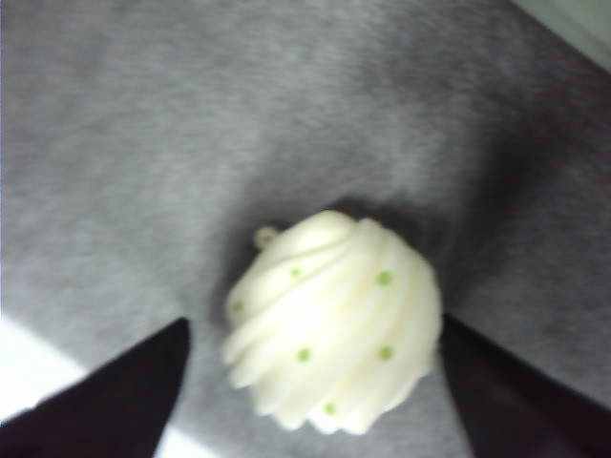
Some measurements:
**Question:** Check whether the pleated bun measures more than 10 cm from side to side. (Y/N)
**Answer:** N.

**Question:** Find the distance between the gray mat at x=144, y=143 and the pleated bun at x=334, y=320. Use centimeters.
**Answer:** 7.3

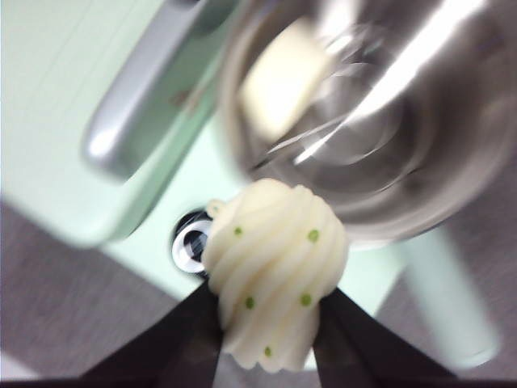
**Question:** Find the distance between the pleated bun at x=273, y=271 and the smooth cream bun at x=283, y=77. Use centimeters.
**Answer:** 12.8

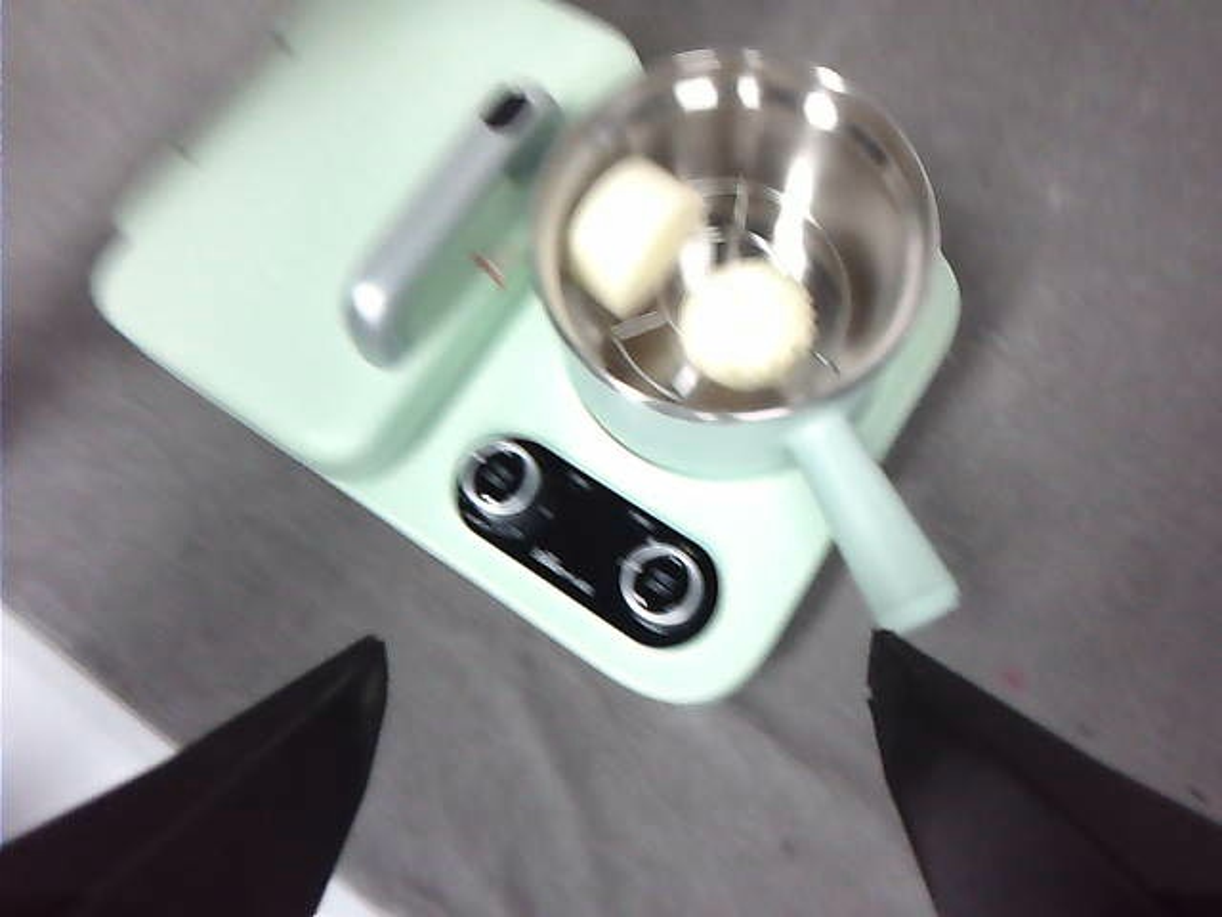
**Question:** Find the distance between the pleated dome at x=747, y=323 and the steamer at x=736, y=239. Use centimeters.
**Answer:** 6.0

